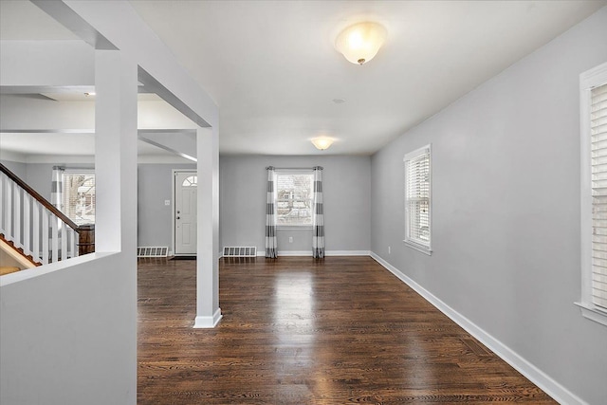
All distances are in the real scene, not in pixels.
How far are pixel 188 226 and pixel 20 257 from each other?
3818 millimetres

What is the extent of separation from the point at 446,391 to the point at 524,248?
4.02 ft

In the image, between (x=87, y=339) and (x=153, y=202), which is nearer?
(x=87, y=339)

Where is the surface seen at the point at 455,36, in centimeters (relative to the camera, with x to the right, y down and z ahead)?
(103, -112, 191)

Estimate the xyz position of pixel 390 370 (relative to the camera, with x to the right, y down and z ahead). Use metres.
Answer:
(0.68, 1.31, 2.20)

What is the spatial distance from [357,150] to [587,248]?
4.73 metres

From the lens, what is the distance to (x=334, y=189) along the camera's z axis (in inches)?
278

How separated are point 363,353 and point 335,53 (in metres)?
2.46

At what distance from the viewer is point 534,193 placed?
209cm

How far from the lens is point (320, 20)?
1.74 meters

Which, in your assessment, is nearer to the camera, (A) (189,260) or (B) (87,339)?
(B) (87,339)

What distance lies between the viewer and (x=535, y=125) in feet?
6.84

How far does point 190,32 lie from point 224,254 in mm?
5634

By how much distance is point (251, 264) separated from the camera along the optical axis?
607 cm

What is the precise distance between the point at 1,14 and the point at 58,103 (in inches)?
74.1

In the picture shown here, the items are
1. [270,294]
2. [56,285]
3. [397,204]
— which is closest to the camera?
[56,285]

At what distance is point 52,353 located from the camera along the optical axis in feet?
3.58

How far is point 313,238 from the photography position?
270 inches

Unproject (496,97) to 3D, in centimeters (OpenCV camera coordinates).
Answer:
(171, -93, 250)

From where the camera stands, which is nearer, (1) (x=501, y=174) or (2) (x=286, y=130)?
(1) (x=501, y=174)

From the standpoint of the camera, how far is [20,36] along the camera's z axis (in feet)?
6.44

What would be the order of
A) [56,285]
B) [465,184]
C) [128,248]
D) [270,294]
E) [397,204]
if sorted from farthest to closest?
[397,204] → [270,294] → [465,184] → [128,248] → [56,285]

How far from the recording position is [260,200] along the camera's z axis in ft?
22.9
